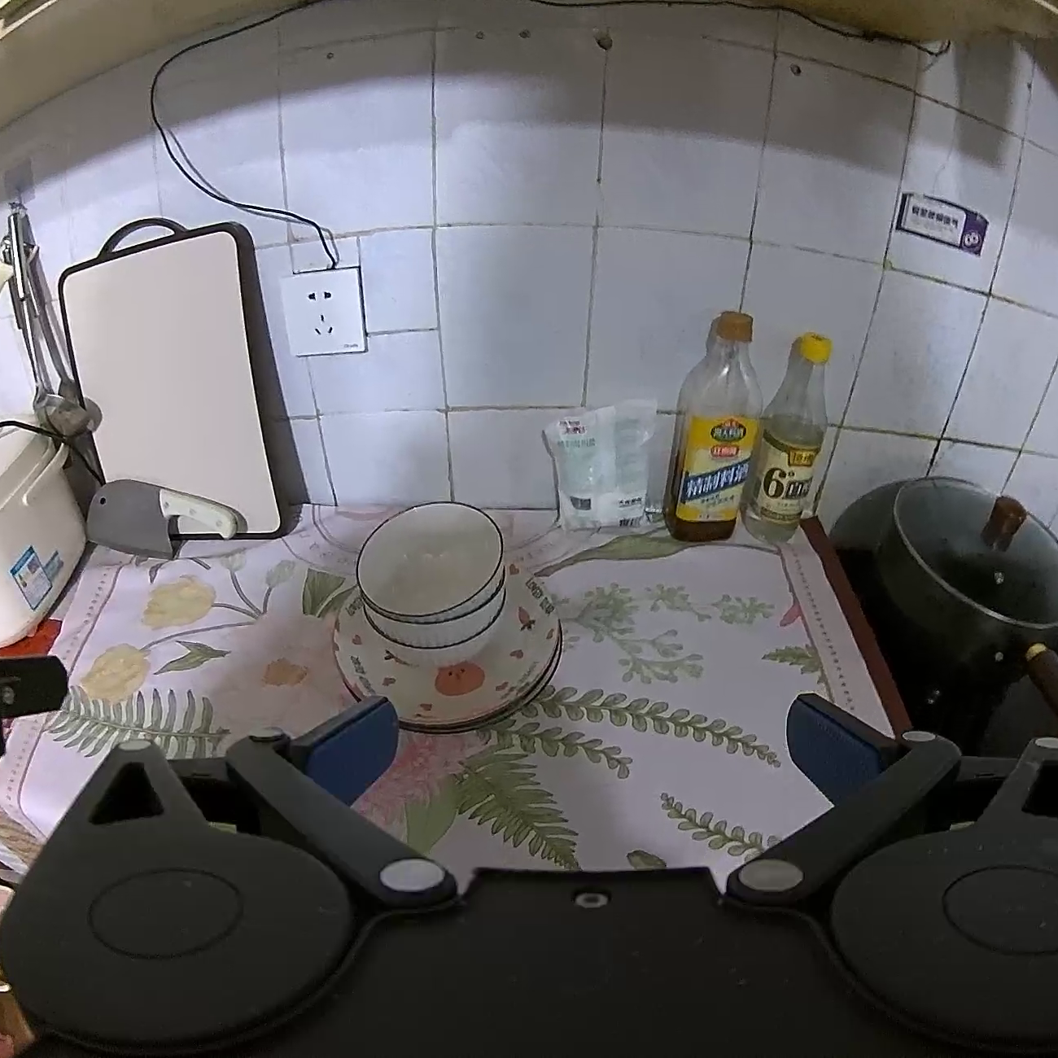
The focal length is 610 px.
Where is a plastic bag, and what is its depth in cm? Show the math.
Pixel: (605, 463)
Edge pixels: (597, 408), (619, 527)
Size in pixels = √((619 - 597)² + (527 - 408)²) = 121 px
Real size ≈ 13.3 cm
Depth = focal length · real size / size in pixels = 610 · 13.3 / 121 = 67.0 cm
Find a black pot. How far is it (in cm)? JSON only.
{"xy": [973, 570], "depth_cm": 52.9}
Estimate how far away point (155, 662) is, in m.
0.498
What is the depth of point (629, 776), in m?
0.461
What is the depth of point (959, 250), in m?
0.503
